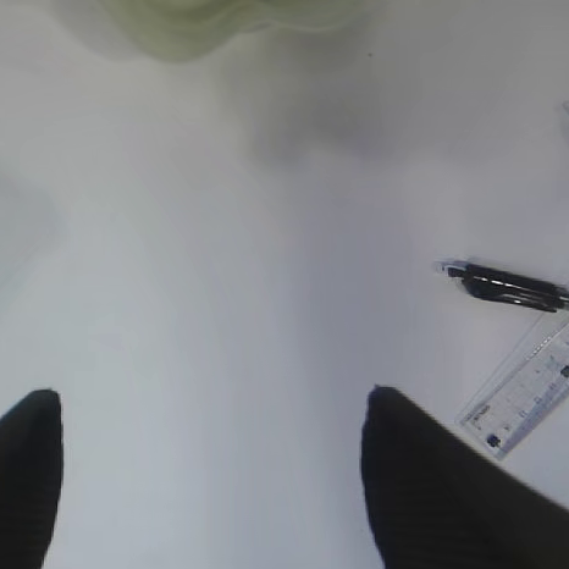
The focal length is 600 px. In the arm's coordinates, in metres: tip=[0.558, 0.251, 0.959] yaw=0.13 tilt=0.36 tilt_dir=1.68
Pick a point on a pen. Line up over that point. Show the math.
Pen: pixel (506, 283)
Going straight down, the gripper lands at: (203, 333)
Offset right in the image ~ 0.150 m
Offset up in the image ~ 0.027 m
Image right, in the arm's axes = (cos(yaw), sin(yaw)) = (cos(0.13), sin(0.13)) = (0.992, 0.130)
Image up, in the arm's axes = (-sin(yaw), cos(yaw)) = (-0.130, 0.992)
Move = offset right * image right + offset up * image up = 0.150 * (0.992, 0.130) + 0.027 * (-0.130, 0.992) = (0.145, 0.046) m
Goal = tip + move = (0.558, 0.251) + (0.145, 0.046) = (0.703, 0.297) m
Length of the move = sqrt(0.145**2 + 0.046**2) = 0.152 m
Lined up to begin with (within 0.02 m)? 0.152 >= 0.02, so no
